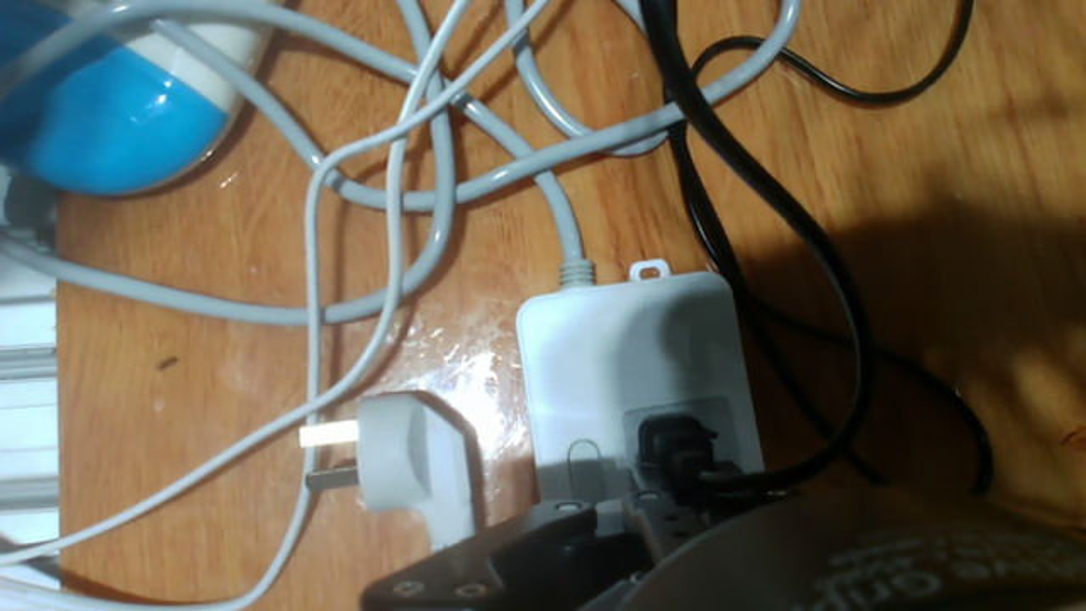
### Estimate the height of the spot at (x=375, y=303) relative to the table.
1.8 cm.

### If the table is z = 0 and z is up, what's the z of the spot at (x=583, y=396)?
2.9 cm.

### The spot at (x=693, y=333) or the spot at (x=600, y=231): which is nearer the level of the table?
The spot at (x=600, y=231).

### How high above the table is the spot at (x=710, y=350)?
3.0 cm.

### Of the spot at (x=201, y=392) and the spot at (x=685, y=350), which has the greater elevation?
The spot at (x=685, y=350).

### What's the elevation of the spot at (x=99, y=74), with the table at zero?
3.0 cm.

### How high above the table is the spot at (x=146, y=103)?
2.6 cm.

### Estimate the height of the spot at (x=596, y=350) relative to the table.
2.9 cm.

